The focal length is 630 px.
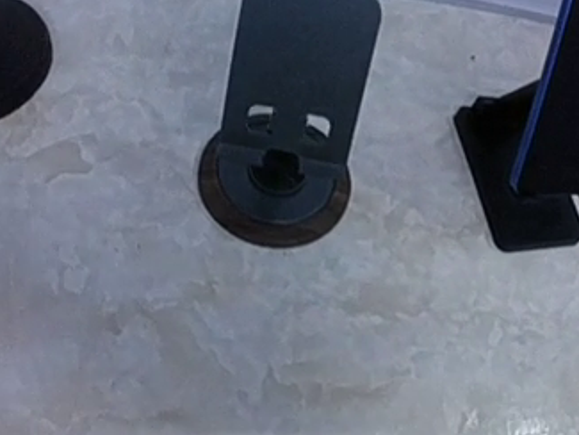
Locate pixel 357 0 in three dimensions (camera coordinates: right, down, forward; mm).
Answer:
(31, -102, 284)

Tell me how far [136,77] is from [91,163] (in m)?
0.074

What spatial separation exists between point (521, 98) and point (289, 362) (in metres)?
0.230

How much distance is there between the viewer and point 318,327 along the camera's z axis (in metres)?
0.347

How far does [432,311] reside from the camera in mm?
362

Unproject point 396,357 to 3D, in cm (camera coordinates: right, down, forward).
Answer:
(5.9, 7.9, 34.4)

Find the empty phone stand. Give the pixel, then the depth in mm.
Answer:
[291, 84], 309 mm

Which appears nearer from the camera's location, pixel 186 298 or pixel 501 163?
pixel 186 298

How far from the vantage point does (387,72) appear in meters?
0.452

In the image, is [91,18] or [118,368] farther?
[91,18]

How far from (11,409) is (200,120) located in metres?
0.213

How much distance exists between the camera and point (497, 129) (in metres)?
0.431

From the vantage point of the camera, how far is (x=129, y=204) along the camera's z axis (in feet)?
1.195

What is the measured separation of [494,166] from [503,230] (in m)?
0.051

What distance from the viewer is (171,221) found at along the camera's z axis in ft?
1.193

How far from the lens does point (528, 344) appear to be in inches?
14.15

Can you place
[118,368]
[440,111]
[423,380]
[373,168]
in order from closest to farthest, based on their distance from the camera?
[118,368] < [423,380] < [373,168] < [440,111]

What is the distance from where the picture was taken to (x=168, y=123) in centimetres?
39.7
